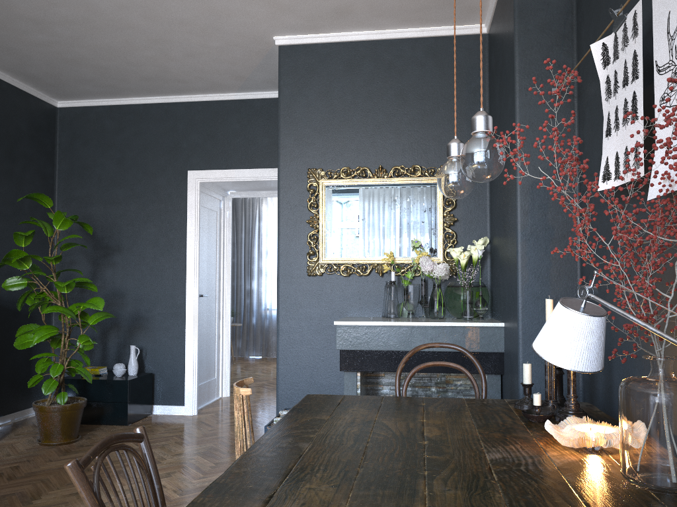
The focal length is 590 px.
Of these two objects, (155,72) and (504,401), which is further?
(155,72)

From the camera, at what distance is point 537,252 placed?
9.54ft

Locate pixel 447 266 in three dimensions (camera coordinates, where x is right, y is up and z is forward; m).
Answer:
(0.73, -0.02, 3.90)

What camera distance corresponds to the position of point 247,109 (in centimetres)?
549

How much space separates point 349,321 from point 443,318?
646 mm

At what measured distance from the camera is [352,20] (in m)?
4.00

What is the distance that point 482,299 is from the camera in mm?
3639

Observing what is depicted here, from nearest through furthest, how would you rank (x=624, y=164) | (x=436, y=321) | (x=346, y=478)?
(x=346, y=478) → (x=624, y=164) → (x=436, y=321)

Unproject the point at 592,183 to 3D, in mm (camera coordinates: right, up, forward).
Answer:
(532, 166, 1230)

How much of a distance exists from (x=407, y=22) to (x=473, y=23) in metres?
0.46

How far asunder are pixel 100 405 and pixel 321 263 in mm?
2422

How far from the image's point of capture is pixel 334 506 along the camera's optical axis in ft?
3.89

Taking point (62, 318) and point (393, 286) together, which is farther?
point (62, 318)

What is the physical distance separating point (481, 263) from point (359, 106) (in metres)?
1.41

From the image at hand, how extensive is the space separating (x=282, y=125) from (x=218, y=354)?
9.62 feet

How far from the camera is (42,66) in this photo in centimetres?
483

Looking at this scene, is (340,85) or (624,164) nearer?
(624,164)

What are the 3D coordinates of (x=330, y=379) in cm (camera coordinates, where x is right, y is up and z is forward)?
(-5, -82, 413)

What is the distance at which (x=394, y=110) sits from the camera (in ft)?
13.6

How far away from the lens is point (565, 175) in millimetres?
2906

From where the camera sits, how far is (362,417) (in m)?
2.01

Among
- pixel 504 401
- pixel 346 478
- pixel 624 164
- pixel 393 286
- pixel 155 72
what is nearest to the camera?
pixel 346 478

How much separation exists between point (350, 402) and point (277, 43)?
2.97 m
